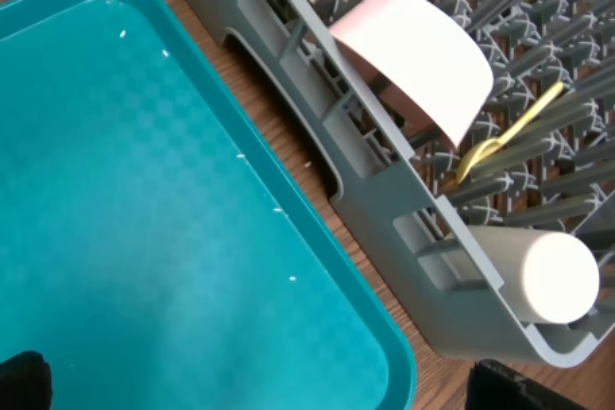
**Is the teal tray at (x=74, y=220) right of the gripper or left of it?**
left

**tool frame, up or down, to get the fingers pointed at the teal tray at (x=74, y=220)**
down

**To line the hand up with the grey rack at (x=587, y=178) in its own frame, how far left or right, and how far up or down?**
right 0.282 m, down 0.059 m

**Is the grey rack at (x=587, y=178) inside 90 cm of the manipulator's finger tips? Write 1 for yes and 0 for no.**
1

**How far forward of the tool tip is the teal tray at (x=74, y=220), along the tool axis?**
0.201 m

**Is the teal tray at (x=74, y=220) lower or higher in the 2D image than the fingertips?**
higher

